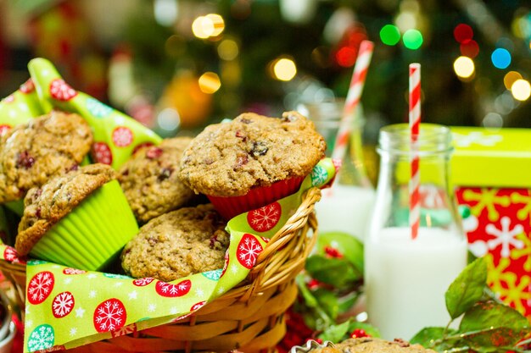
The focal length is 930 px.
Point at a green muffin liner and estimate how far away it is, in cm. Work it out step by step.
Position in the image: (90, 231)
Opposite edges: (47, 260), (128, 205)
Size in the image = sqrt((128 - 47)^2 + (260 - 205)^2) = 98 px
Actual size: about 5.7 cm
Depth = focal length * actual size / size in the image = 930 * 5.7 / 98 = 54.1 cm
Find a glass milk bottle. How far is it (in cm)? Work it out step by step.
Position in the image: (394, 245)
Opposite edges: (405, 339), (422, 124)
Size in the image = sqrt((422 - 405)^2 + (339 - 124)^2) = 216 px
Actual size: about 13.9 cm
Depth = focal length * actual size / size in the image = 930 * 13.9 / 216 = 59.8 cm
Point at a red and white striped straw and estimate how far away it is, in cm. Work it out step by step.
Position in the image: (414, 147)
Opposite edges: (414, 237), (416, 63)
Size in the image = sqrt((416 - 414)^2 + (237 - 63)^2) = 174 px
Actual size: about 10.9 cm
Depth = focal length * actual size / size in the image = 930 * 10.9 / 174 = 58.3 cm
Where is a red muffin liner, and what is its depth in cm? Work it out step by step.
Position in the image: (254, 197)
Opposite edges: (216, 209), (304, 179)
Size in the image = sqrt((304 - 216)^2 + (209 - 179)^2) = 93 px
Actual size: about 5.3 cm
Depth = focal length * actual size / size in the image = 930 * 5.3 / 93 = 53.0 cm
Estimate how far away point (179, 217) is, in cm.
54.5
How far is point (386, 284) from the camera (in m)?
0.60
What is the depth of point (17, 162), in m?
0.56
